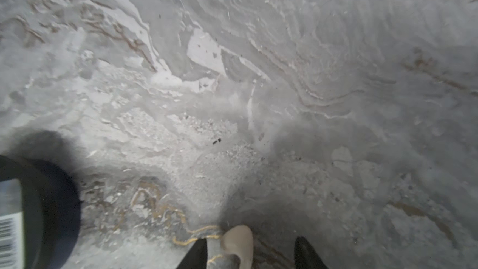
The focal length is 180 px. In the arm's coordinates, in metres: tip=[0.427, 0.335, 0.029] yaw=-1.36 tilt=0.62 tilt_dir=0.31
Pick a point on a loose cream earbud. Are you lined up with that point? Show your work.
Loose cream earbud: at (237, 240)
Spot straight below the gripper: (254, 241)
Gap right in the image ≈ -0.010 m
Gap up in the image ≈ 0.001 m
Image right, in the arm's axes = (cos(yaw), sin(yaw)) = (cos(-1.36), sin(-1.36)) = (0.209, -0.978)
Image up, in the arm's axes = (-sin(yaw), cos(yaw)) = (0.978, 0.209)
Move = gap right × image right + gap up × image up = -0.010 × (0.209, -0.978) + 0.001 × (0.978, 0.209) = (-0.001, 0.010) m
Goal = tip + move = (0.427, 0.335) + (-0.001, 0.010) = (0.426, 0.345) m
Length of the move = √((-0.001)² + 0.010²) = 0.010 m
Lined up (within 0.02 m)? 0.010 < 0.02, so yes
